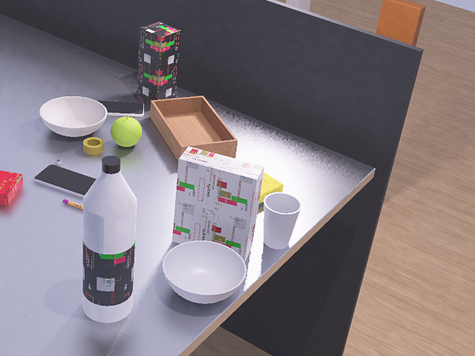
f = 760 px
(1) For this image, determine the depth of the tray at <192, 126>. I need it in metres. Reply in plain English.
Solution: That's 2.0 metres.
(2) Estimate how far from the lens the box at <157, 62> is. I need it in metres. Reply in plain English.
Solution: 1.9 metres or so.
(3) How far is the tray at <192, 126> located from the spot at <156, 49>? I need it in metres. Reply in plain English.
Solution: Roughly 0.2 metres in a straight line.
